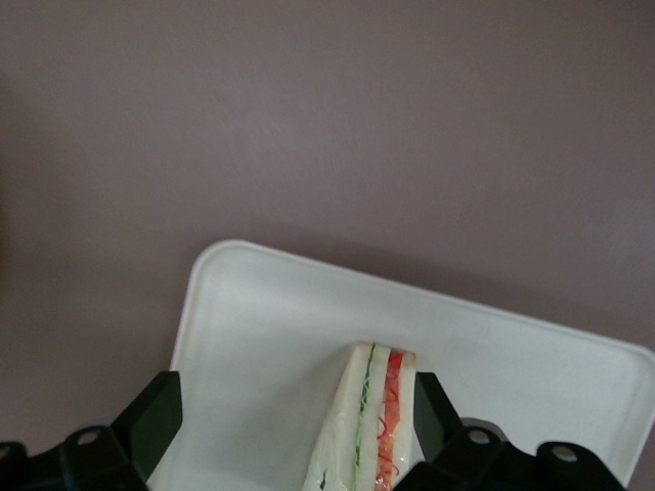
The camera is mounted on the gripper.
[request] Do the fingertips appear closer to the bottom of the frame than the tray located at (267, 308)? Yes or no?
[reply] Yes.
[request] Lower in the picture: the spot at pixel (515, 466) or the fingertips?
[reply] The spot at pixel (515, 466) is lower in the picture.
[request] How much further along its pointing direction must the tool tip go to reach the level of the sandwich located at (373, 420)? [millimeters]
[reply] Around 91 mm forward.
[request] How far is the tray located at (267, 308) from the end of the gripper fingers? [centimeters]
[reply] The fingertips are 15.0 cm from the tray located at (267, 308).
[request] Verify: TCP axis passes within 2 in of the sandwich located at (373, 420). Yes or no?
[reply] no
